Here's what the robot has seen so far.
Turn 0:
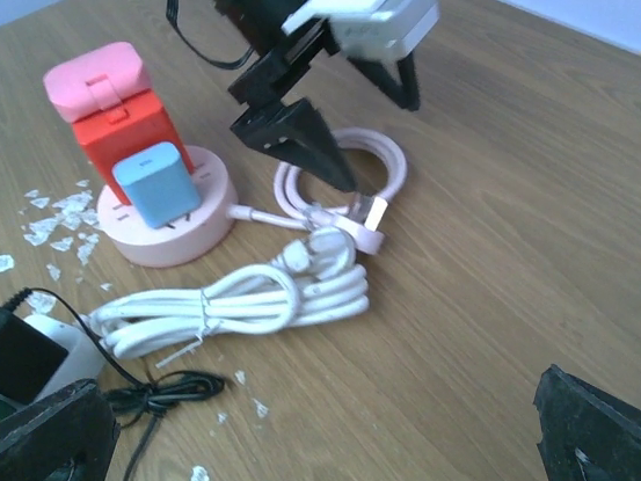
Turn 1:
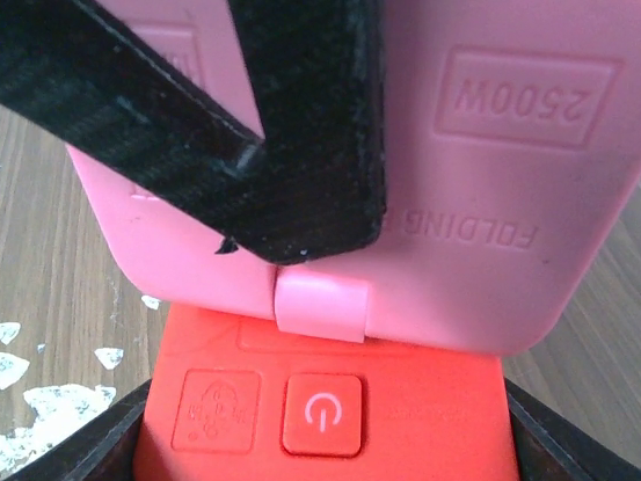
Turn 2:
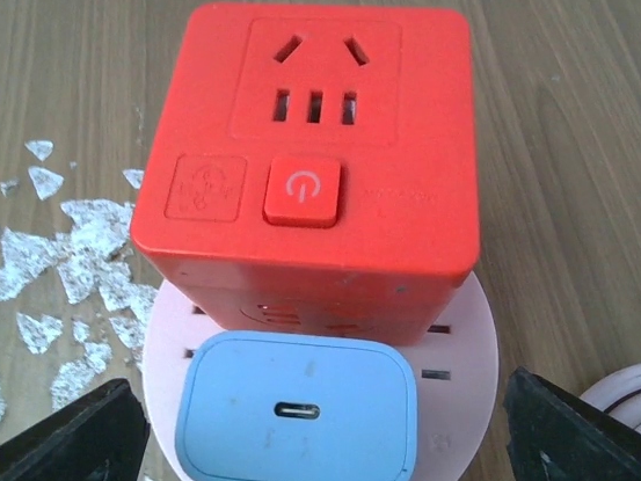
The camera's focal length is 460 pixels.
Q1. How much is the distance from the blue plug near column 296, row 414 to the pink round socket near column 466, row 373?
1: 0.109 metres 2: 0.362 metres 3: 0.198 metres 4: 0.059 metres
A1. 4

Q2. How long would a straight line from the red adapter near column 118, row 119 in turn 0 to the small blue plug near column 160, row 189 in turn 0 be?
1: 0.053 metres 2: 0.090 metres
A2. 1

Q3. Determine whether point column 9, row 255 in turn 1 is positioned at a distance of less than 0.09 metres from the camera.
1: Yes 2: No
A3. 2

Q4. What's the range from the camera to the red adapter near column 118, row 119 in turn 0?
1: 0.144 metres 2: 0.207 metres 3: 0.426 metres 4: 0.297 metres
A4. 4

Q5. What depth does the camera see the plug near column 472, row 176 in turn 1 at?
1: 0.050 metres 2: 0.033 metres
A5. 1

